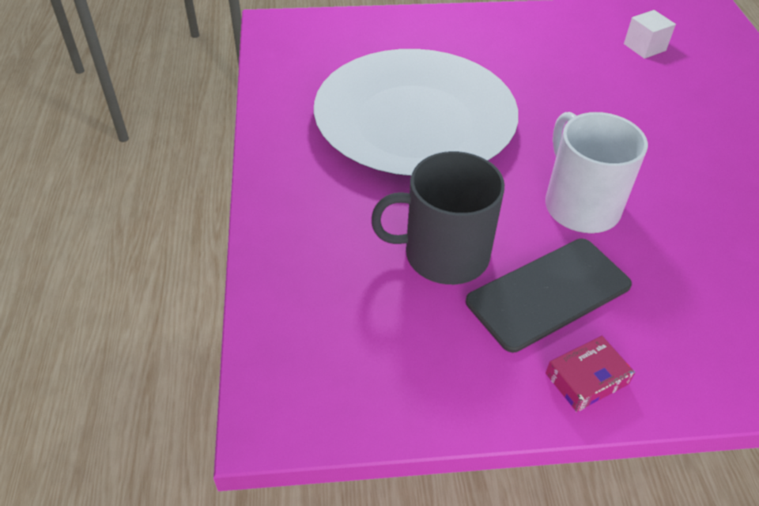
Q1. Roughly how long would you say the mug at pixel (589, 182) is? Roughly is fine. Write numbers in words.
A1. twelve centimetres

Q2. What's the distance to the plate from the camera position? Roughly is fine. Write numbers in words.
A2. ninety centimetres

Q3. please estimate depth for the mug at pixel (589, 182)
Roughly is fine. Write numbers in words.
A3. seventy-two centimetres

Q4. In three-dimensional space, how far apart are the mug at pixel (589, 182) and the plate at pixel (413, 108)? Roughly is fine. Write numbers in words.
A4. twenty-seven centimetres

